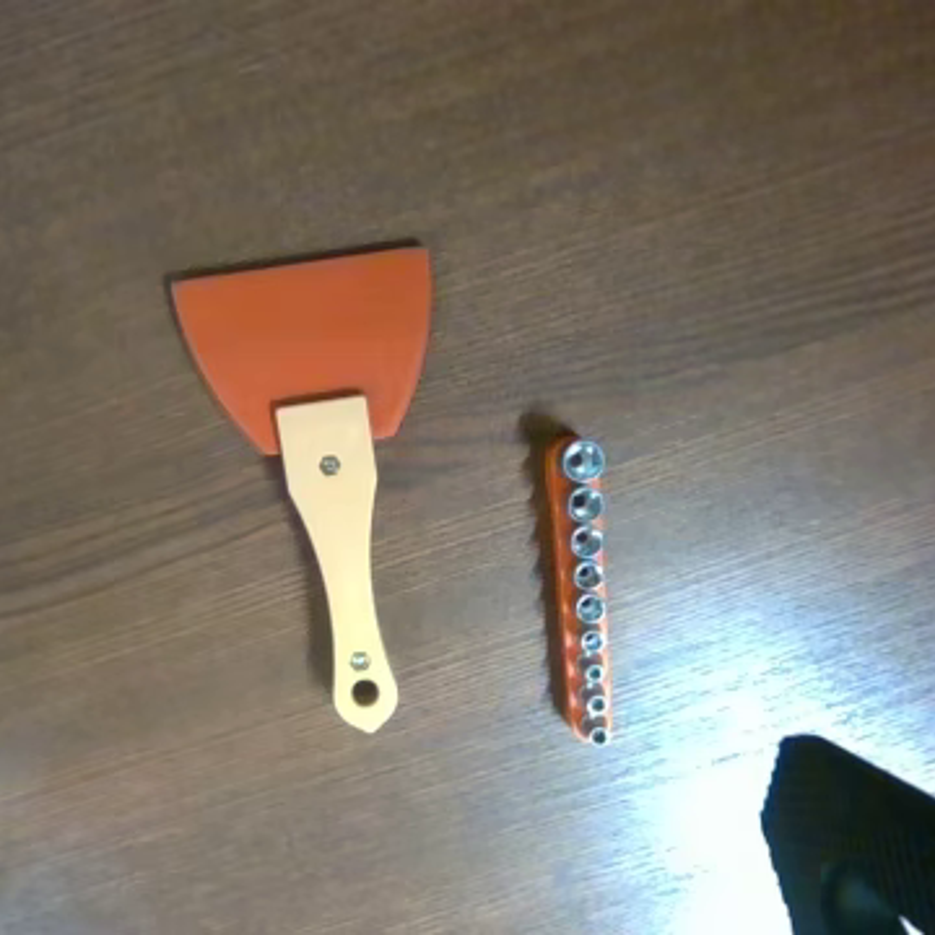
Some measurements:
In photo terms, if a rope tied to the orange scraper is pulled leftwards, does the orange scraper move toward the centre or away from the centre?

away from the centre

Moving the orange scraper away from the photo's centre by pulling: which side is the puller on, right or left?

left

